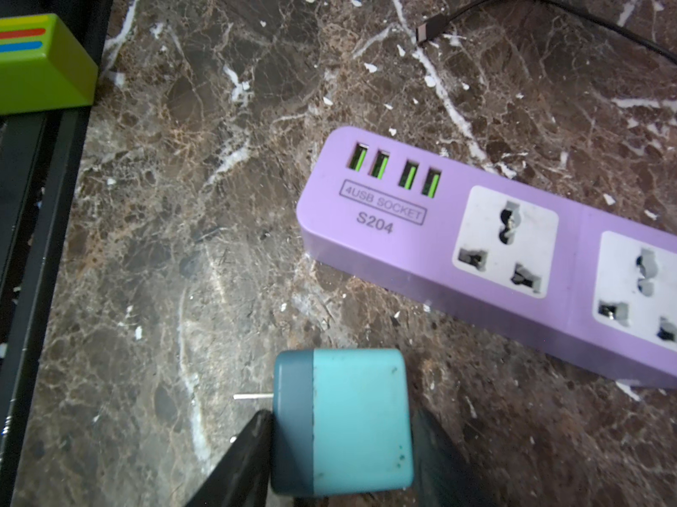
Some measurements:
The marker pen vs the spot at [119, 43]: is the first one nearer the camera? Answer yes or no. I don't see any marker pen in this image.
